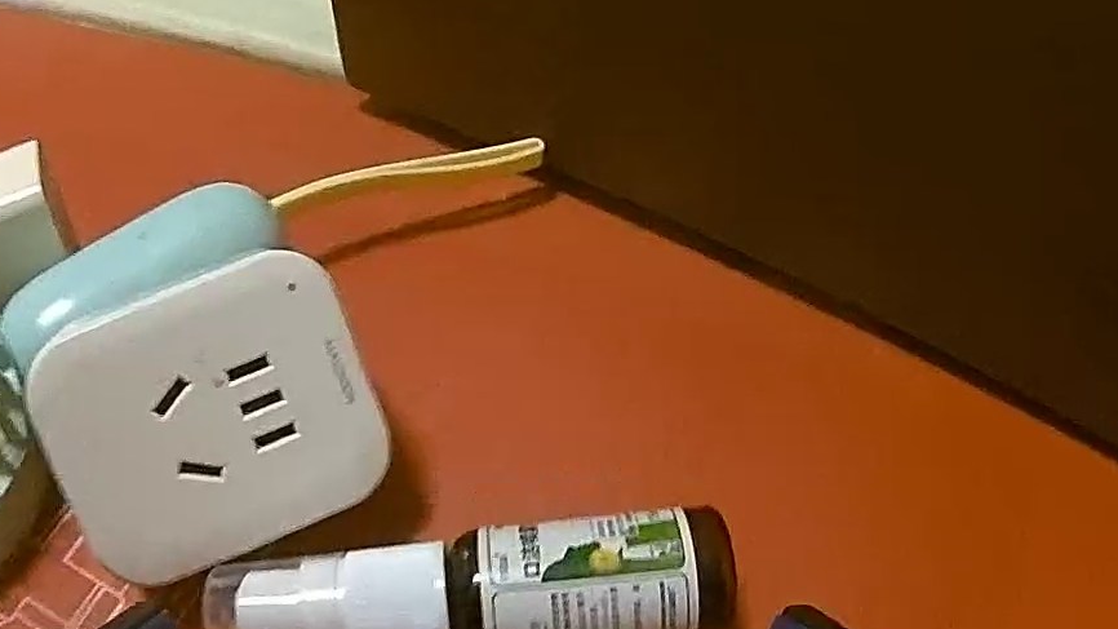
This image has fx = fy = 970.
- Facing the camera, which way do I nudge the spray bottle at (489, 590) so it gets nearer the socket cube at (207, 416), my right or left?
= right
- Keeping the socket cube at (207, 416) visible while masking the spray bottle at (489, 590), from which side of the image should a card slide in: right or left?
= right
